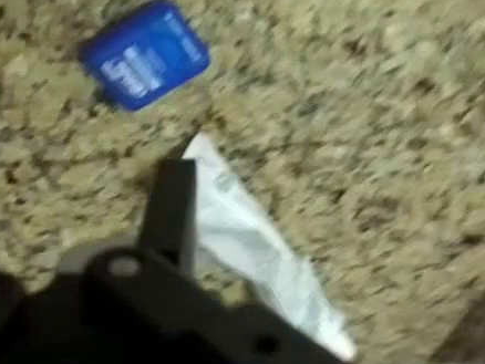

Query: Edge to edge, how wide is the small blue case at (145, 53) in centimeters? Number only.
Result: 5.2
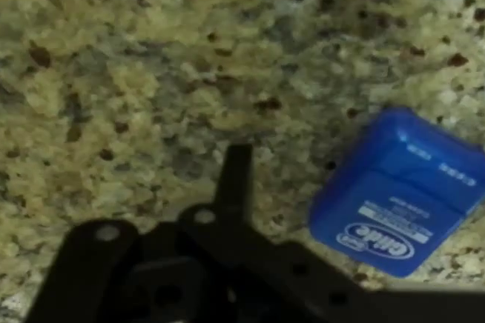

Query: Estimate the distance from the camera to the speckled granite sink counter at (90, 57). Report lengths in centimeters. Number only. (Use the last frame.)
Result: 15.9
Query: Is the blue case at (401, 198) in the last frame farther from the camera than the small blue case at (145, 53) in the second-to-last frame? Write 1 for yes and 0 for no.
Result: 0
